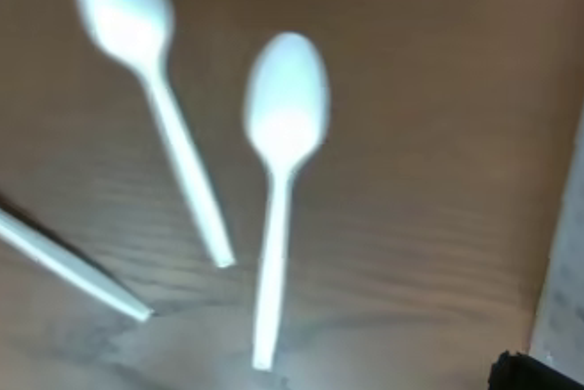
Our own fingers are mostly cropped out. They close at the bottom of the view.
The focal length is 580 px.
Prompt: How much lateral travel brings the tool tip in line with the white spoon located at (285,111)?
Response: right 1.4 inches

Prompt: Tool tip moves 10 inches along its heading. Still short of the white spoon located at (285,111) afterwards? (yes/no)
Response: no

